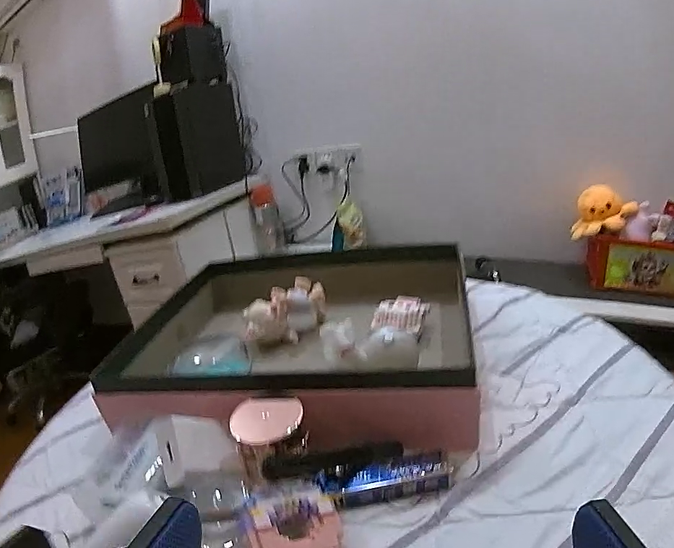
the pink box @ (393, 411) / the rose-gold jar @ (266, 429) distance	75 millimetres.
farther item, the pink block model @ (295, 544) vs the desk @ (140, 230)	The desk.
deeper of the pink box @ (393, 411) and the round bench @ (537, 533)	The pink box.
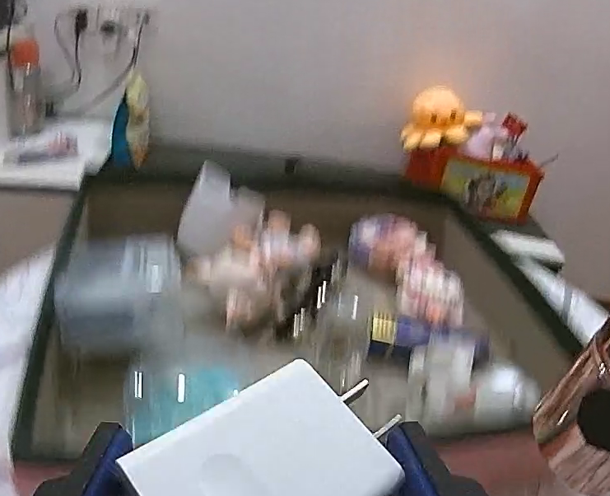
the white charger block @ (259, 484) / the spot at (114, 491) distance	32 millimetres.
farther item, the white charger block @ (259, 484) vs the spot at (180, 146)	The spot at (180, 146).
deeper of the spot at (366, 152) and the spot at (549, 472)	The spot at (366, 152).
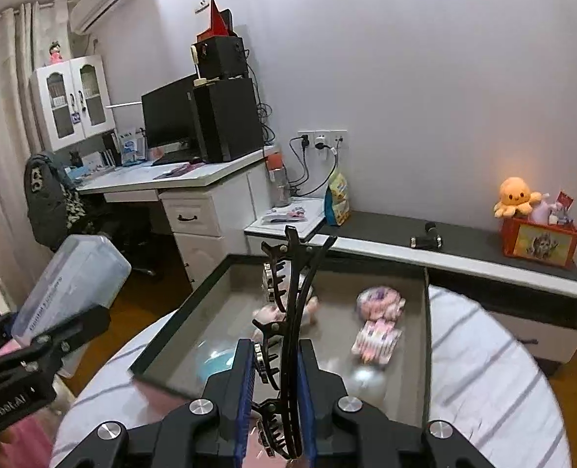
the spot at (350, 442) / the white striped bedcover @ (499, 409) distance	269 millimetres.
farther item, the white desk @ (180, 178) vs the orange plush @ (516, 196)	The white desk.
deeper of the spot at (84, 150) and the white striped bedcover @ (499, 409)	The spot at (84, 150).
